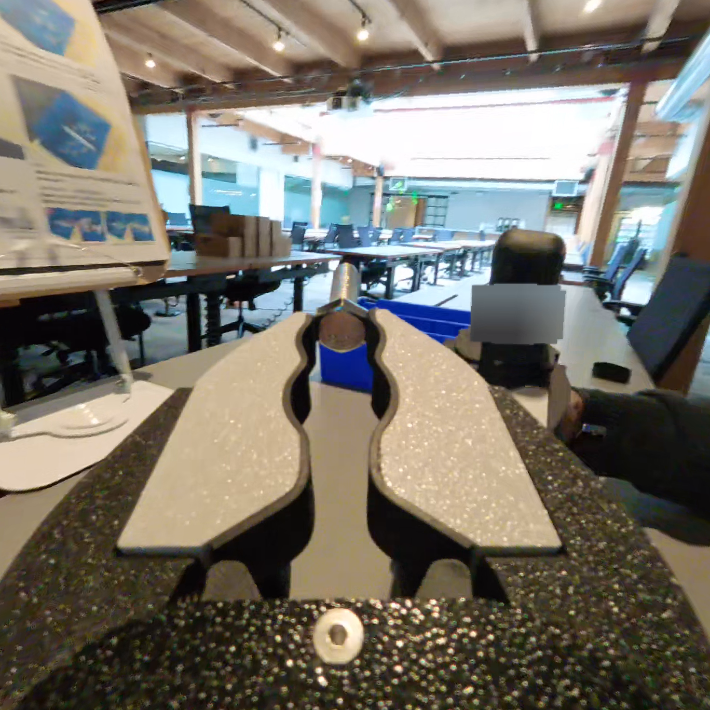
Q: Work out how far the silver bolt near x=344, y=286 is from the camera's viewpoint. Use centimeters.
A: 14.4 centimeters
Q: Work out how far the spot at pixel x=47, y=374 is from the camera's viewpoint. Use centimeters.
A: 227.2 centimeters
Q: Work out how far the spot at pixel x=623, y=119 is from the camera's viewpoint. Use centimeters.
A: 497.5 centimeters
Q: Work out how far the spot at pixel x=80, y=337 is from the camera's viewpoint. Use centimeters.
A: 200.0 centimeters
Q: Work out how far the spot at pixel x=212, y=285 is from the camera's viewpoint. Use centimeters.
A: 226.7 centimeters
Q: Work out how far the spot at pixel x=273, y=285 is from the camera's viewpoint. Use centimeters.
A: 311.7 centimeters
